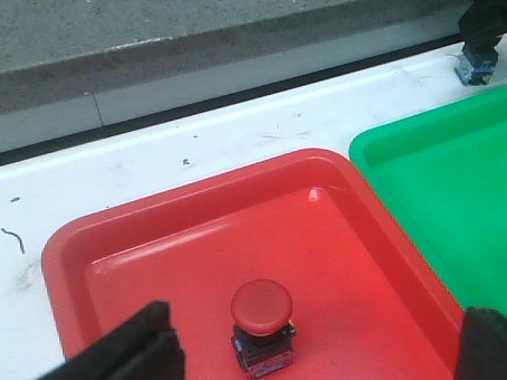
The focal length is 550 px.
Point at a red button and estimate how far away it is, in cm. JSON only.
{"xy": [262, 304], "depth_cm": 33.8}
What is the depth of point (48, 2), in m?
0.501
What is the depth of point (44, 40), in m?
0.465
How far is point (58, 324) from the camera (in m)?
0.373
